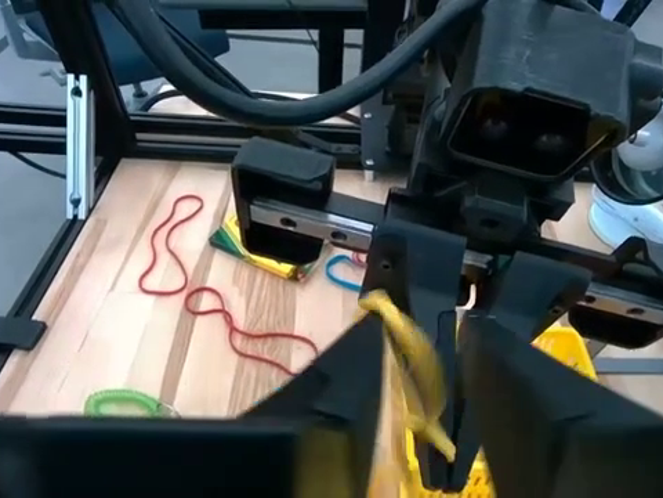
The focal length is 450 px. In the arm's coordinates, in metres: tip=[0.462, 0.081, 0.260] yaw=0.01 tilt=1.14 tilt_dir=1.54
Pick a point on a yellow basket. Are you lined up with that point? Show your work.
Yellow basket: at (560, 340)
Going straight down, the gripper lands at: (406, 388)
Error right in the picture ≈ 0.160 m
Error up in the picture ≈ 0.148 m
Picture right, in the arm's axes = (cos(yaw), sin(yaw)) = (cos(0.01), sin(0.01)) = (1.000, 0.010)
Picture up, in the arm's axes = (-sin(yaw), cos(yaw)) = (-0.010, 1.000)
Move = error right × picture right + error up × picture up = 0.160 × (1.000, 0.010) + 0.148 × (-0.010, 1.000) = (0.159, 0.150) m
Goal = tip + move = (0.462, 0.081) + (0.159, 0.150) = (0.621, 0.231) m
Length of the move = √(0.159² + 0.150²) = 0.219 m
Lined up (within 0.02 m)? 0.219 ≥ 0.02, so no
